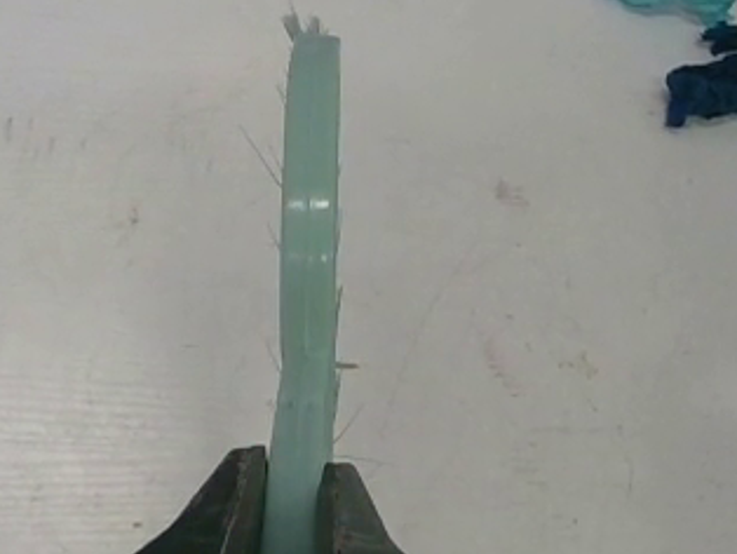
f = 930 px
Along the camera's viewing axis, point (214,34) is 48.2 centimeters out.
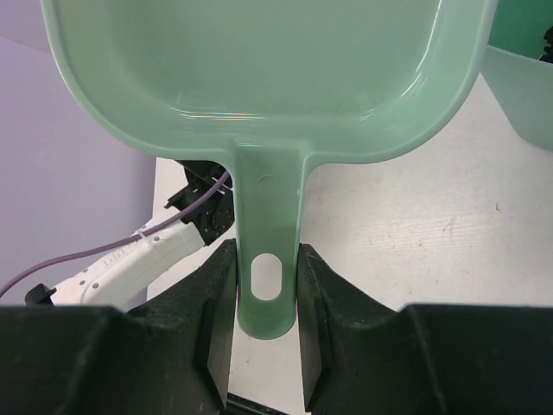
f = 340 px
Along the camera's viewing axis, point (254,33) is 13.1 centimeters out.
